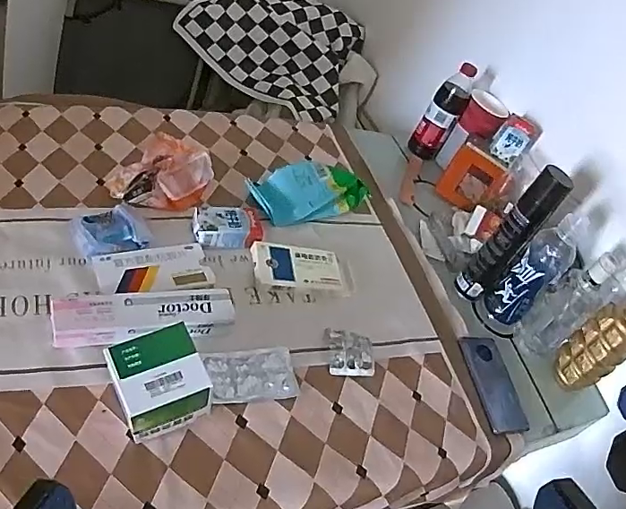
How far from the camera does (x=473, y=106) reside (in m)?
1.062

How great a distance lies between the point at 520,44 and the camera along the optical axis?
40.66 inches

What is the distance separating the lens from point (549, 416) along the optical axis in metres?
0.779

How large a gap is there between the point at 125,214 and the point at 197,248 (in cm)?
10.9

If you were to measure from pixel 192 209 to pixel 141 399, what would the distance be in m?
0.366

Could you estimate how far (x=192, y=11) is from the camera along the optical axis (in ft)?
4.410

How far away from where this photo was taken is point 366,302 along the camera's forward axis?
30.97 inches

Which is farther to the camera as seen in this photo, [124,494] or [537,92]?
[537,92]

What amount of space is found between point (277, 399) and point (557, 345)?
507 mm

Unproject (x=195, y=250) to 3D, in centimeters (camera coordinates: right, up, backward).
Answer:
(-15.9, 0.7, -73.4)

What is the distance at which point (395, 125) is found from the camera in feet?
4.689

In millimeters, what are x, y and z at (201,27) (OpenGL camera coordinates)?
(-296, 619, -1375)

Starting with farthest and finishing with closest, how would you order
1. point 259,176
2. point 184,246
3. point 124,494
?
point 259,176 → point 184,246 → point 124,494

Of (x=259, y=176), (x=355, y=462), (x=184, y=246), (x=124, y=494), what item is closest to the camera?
(x=124, y=494)

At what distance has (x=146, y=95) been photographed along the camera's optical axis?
150.3 cm

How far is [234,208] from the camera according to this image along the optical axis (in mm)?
825

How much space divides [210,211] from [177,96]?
2.916 ft

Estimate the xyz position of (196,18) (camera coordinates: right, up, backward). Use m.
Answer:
(-0.306, 0.640, -1.358)

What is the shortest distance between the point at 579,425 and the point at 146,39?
1.380 m

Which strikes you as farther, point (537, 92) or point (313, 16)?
point (313, 16)

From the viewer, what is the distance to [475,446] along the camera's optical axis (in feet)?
2.238

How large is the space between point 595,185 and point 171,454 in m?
0.825
